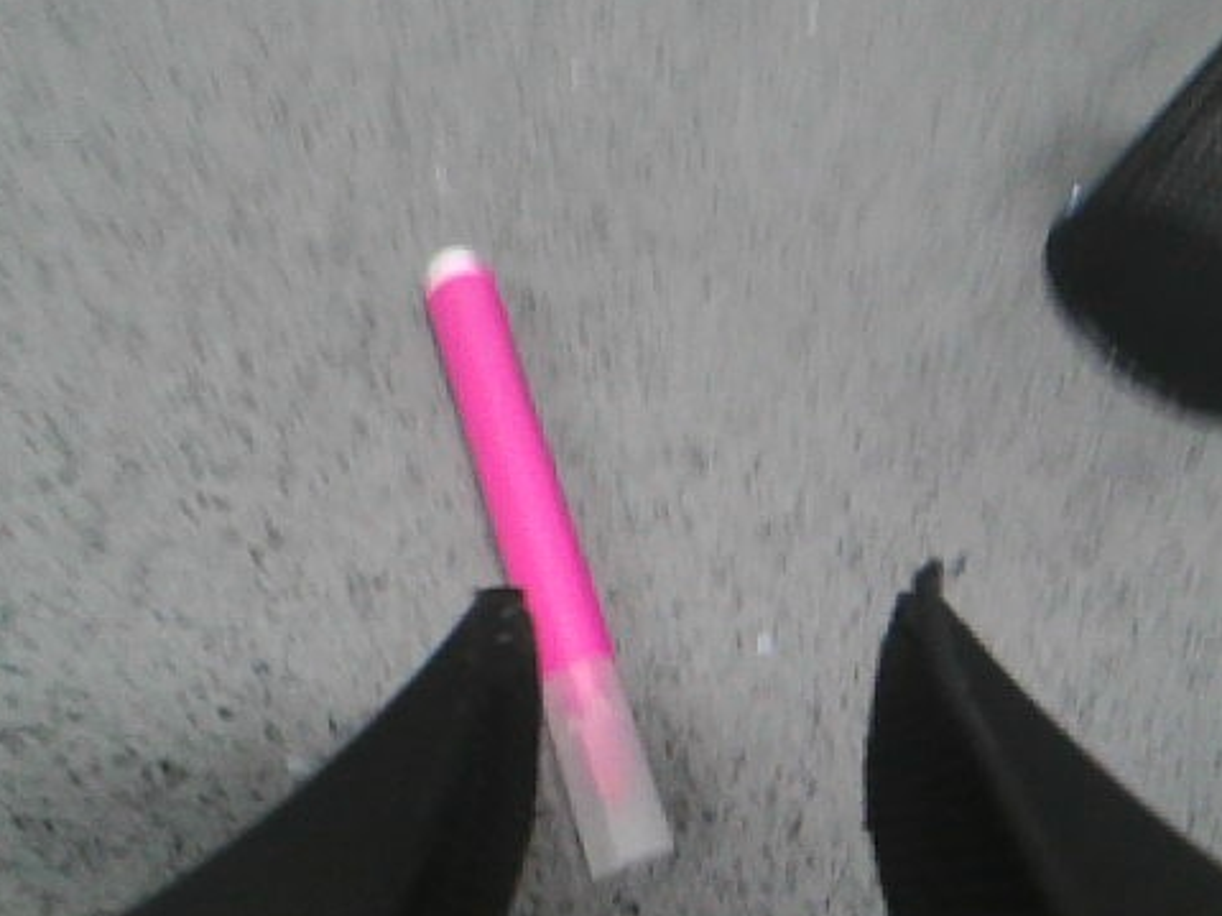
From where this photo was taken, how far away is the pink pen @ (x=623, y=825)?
about 22.3 cm

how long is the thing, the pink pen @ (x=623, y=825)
about 13.1 cm

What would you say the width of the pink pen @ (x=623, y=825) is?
about 1.4 cm

